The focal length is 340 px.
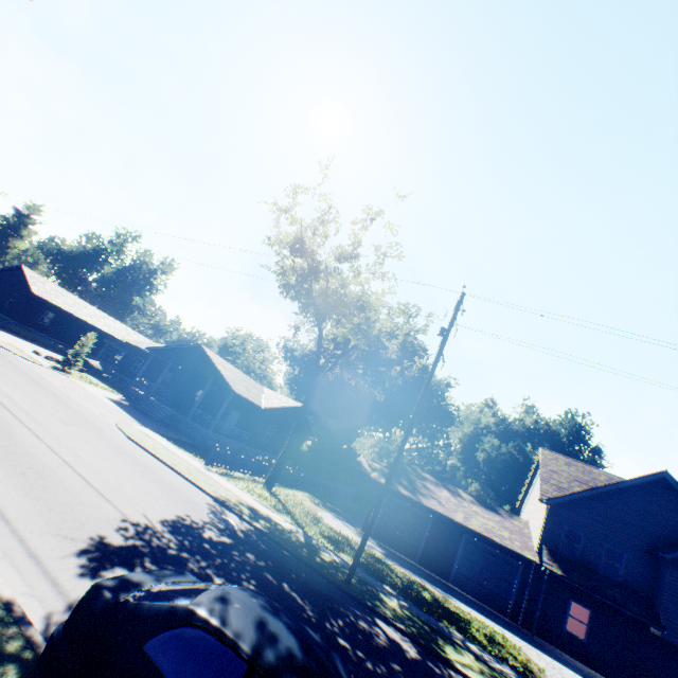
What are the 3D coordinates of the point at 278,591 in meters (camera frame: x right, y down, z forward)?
(-1.54, 6.37, 8.55)

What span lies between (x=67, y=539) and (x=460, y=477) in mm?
59764

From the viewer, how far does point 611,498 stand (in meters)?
20.4

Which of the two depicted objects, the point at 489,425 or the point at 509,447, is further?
the point at 489,425

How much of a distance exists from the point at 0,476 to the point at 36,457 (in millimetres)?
1977

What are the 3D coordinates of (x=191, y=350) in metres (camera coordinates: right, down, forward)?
(-12.80, 0.96, 29.36)

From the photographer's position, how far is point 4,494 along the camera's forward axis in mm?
6793

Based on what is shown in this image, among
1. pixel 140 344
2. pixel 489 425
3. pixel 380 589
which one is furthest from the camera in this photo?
pixel 489 425

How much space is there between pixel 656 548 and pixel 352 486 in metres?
31.6

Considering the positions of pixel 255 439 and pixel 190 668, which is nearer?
pixel 190 668

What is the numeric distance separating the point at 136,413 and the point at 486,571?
2531 cm

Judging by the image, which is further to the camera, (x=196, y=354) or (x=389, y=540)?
(x=196, y=354)

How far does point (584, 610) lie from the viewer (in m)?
25.6

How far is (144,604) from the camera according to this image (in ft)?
11.6

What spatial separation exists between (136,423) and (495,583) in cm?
2366

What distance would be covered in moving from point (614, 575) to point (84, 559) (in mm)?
35468

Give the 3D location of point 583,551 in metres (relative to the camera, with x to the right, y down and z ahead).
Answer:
(14.17, 12.33, 19.67)

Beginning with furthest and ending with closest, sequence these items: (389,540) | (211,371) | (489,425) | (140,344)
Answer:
(489,425) > (140,344) > (211,371) > (389,540)

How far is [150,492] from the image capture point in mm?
10836

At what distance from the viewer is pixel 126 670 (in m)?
3.10

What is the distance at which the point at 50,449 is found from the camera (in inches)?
398

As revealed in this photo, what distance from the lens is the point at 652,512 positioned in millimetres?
19547

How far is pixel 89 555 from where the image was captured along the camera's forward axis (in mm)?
6238
